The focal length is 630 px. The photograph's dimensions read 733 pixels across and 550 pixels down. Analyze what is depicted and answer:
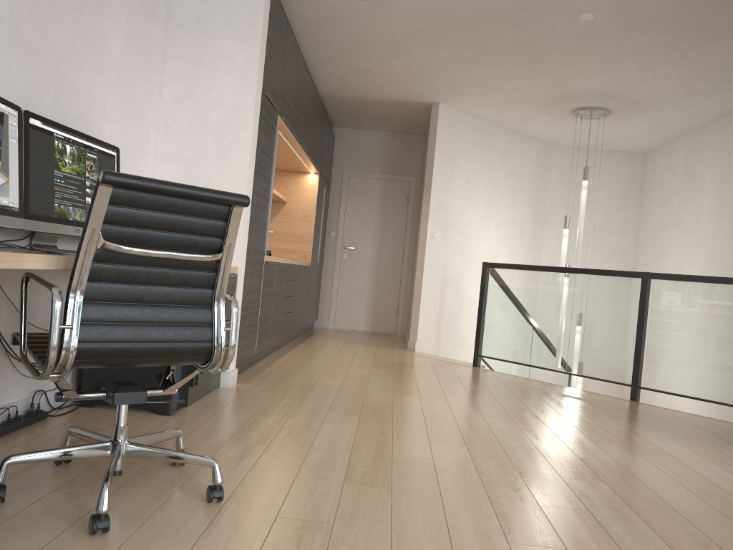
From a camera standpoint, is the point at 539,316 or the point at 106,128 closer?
the point at 106,128

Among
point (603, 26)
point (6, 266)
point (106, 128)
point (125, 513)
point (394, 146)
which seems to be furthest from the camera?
point (394, 146)

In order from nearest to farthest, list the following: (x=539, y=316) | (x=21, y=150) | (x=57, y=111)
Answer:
(x=21, y=150)
(x=57, y=111)
(x=539, y=316)

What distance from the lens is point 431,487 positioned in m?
2.41

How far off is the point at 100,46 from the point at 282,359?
2930 millimetres

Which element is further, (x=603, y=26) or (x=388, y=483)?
(x=603, y=26)

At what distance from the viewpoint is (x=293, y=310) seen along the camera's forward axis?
20.7 ft

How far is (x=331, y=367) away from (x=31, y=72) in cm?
320

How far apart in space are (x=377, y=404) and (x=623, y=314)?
2.34m

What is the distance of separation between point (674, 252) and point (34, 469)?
688 centimetres

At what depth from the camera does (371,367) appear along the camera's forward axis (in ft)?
17.5

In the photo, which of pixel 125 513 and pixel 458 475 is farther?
pixel 458 475

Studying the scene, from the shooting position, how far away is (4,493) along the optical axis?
1871mm

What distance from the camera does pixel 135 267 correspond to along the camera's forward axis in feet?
6.18

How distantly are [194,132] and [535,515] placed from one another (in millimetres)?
2958

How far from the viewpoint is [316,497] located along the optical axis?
218 centimetres

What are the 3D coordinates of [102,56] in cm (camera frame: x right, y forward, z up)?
(-132, 319, 110)

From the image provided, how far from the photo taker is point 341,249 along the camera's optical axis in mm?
8509

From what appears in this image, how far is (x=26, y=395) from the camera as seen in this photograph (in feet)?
9.17

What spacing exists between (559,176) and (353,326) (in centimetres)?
337

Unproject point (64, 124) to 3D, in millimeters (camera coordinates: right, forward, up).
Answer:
(-1377, 2891, 686)

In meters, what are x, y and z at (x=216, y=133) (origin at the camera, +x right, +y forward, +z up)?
(-0.93, 3.95, 0.88)

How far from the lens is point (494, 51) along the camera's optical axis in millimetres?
5221
